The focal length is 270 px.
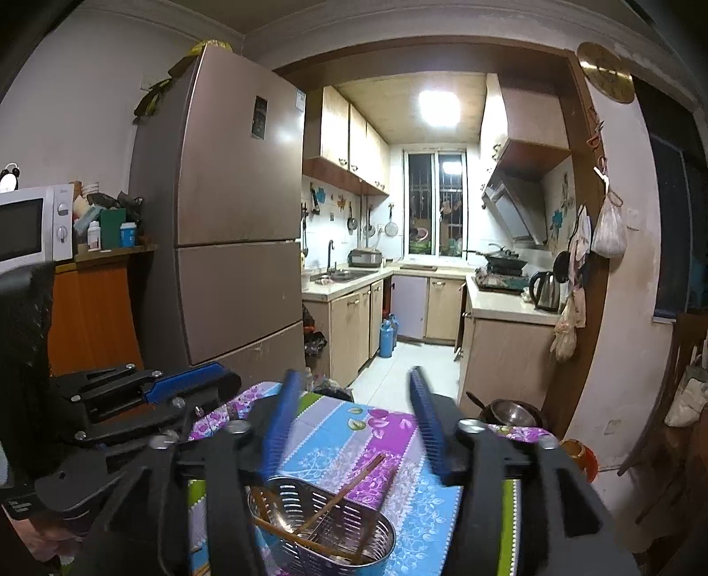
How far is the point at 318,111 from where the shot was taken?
1.516 metres

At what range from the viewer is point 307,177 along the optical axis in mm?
2148

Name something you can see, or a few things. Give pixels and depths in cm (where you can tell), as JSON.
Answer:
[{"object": "chopstick", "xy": [349, 487]}, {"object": "microwave", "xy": [31, 226]}, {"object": "tall brown fridge", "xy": [230, 212], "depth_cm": 75.6}, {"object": "metal pot", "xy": [508, 412], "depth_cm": 118.1}]

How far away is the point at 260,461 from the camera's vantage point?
0.202ft

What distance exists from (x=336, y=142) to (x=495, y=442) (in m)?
2.052

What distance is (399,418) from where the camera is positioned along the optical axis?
0.568 metres

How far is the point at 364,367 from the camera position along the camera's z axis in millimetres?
2361

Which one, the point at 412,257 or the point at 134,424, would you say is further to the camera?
the point at 412,257

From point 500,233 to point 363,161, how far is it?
1.671 metres

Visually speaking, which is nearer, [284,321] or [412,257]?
[284,321]

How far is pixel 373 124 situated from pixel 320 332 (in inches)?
85.22

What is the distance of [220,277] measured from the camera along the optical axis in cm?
75.9

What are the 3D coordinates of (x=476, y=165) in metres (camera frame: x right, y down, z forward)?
(1.461, -1.602, 2.684)

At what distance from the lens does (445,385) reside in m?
2.021

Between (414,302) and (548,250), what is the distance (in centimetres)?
154.9

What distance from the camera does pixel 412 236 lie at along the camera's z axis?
3.254 meters

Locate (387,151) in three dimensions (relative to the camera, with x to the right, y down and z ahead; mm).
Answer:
(421, -1798, 2896)

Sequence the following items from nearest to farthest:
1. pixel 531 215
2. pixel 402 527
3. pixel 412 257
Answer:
pixel 402 527
pixel 531 215
pixel 412 257
